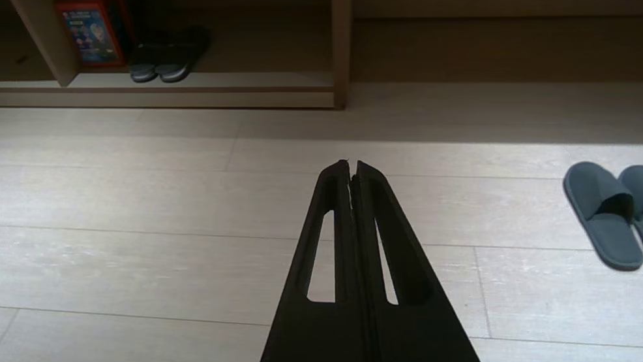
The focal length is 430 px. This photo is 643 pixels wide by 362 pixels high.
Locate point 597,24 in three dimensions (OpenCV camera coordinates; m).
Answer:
(0.907, -0.514, 1.415)

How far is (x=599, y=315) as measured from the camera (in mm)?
759

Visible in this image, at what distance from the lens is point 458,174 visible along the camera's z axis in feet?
3.312

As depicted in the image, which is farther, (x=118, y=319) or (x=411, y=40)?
(x=411, y=40)

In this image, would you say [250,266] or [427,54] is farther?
[427,54]

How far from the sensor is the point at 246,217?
0.951 metres

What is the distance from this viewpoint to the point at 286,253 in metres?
0.875

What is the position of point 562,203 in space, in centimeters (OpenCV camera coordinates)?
(53.1, 5.0, 93.6)

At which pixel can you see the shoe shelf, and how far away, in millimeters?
[260, 64], 1247 millimeters

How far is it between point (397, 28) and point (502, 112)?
516mm

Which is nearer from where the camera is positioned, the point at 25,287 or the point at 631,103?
the point at 25,287

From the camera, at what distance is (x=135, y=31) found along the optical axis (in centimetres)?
132.3

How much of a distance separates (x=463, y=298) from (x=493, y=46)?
0.912m

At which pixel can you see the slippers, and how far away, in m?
[606,227], 0.872 m

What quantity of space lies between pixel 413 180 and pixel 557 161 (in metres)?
0.353

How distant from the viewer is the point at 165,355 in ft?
2.427

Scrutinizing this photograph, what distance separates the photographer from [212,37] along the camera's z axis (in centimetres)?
136.7

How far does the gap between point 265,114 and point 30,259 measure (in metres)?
0.664

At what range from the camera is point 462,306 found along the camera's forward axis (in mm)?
784
